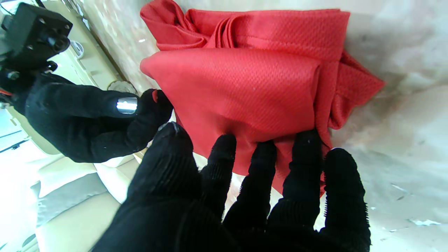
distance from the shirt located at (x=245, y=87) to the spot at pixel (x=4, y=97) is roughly 22.4 centimeters
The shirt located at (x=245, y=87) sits 11.3 centimeters from the camera.
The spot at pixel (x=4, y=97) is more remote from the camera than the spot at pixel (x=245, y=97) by 5.5 centimeters.
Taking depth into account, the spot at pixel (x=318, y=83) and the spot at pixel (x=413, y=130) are 5.5 centimeters apart.
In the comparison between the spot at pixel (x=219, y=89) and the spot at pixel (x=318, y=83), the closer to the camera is the spot at pixel (x=318, y=83).
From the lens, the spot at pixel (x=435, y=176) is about 10.1 centimeters away.
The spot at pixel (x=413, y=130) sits 9.8 centimeters from the camera.
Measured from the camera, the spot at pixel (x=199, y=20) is 15.6 centimeters away.
